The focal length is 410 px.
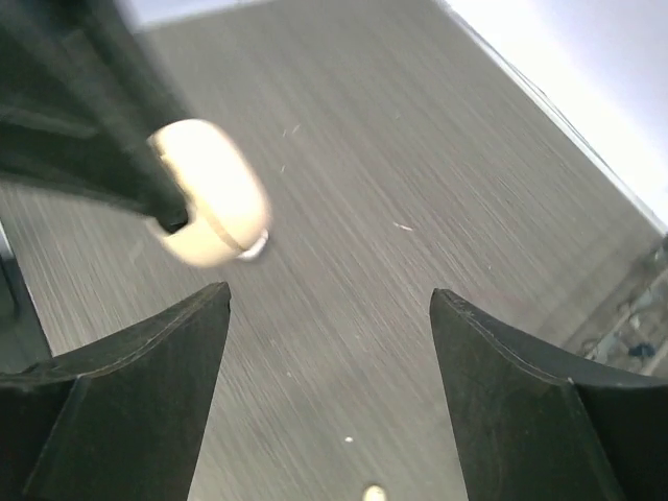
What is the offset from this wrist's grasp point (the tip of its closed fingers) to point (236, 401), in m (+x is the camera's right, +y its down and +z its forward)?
(-0.087, 0.118, 0.218)

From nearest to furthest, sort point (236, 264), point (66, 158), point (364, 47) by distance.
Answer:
1. point (66, 158)
2. point (236, 264)
3. point (364, 47)

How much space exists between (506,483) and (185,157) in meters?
0.130

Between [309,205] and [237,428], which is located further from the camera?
[309,205]

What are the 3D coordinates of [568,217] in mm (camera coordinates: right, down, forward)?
(305, -42, 532)

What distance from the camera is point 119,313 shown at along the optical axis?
1.254 ft

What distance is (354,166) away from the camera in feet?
1.666

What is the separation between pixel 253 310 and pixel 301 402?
0.326 feet

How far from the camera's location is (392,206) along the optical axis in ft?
1.614

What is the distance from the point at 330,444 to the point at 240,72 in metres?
0.466

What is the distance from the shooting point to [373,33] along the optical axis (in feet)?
2.064

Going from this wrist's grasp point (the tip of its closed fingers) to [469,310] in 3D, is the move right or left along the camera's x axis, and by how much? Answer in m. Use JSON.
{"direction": "right", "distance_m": 0.041}

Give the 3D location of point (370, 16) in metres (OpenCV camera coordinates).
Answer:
(0.055, -0.373, 0.647)

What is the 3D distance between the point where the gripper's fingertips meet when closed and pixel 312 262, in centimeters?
29.2

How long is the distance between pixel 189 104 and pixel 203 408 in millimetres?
468

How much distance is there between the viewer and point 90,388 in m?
0.067

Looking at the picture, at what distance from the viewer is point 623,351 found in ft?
1.268

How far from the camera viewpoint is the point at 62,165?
0.135 metres

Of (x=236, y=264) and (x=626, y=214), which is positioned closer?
(x=236, y=264)

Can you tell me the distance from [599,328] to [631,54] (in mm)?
358

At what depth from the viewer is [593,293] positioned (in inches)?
19.16

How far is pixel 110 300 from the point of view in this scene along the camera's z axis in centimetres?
38.7

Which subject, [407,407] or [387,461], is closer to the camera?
[387,461]

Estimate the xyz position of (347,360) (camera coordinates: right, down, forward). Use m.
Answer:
(0.011, 0.108, 0.401)

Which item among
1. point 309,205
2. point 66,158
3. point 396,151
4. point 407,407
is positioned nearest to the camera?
point 66,158

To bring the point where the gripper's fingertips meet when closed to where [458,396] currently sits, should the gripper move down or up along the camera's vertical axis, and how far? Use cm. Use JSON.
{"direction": "down", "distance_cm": 2.4}

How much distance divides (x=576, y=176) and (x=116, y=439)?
25.09 inches
